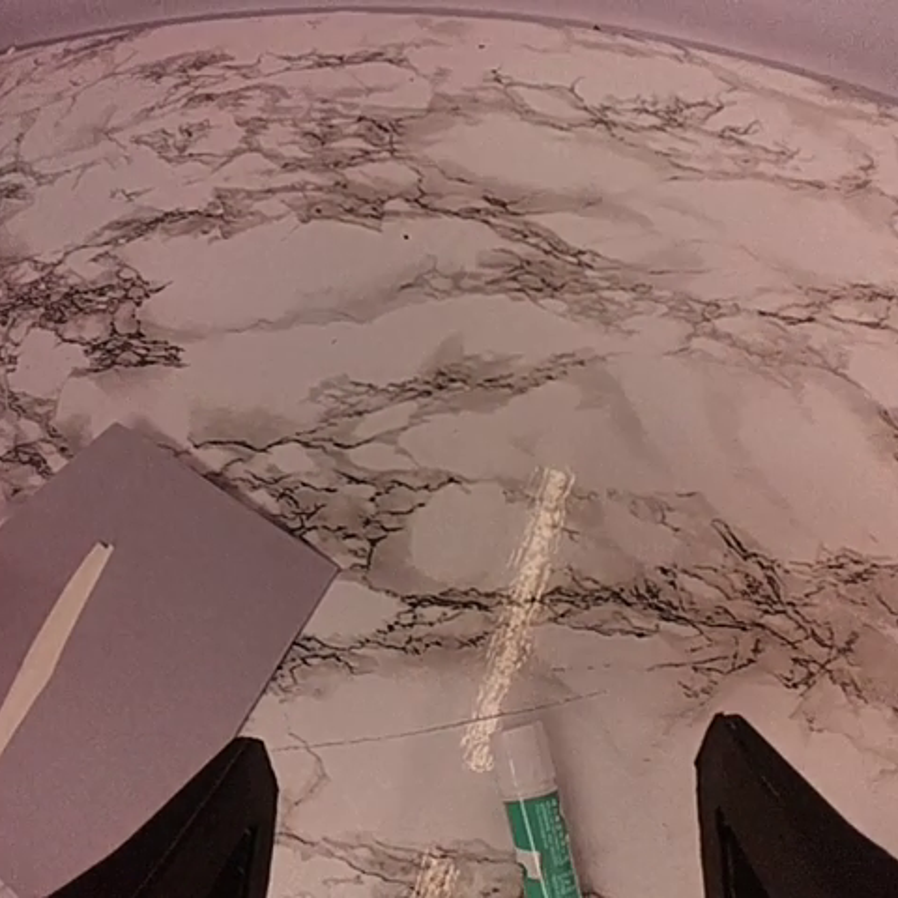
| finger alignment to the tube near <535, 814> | Right 2 centimetres, down 11 centimetres |
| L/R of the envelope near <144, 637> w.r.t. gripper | Left |
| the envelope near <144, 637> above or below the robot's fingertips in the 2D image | Above |
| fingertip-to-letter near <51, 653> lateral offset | Left 19 centimetres |
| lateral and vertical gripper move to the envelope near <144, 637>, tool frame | Left 14 centimetres, down 9 centimetres |
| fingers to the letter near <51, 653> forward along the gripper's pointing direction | 11 centimetres |
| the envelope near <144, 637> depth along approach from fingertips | 12 centimetres |
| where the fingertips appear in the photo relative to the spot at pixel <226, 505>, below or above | Below |
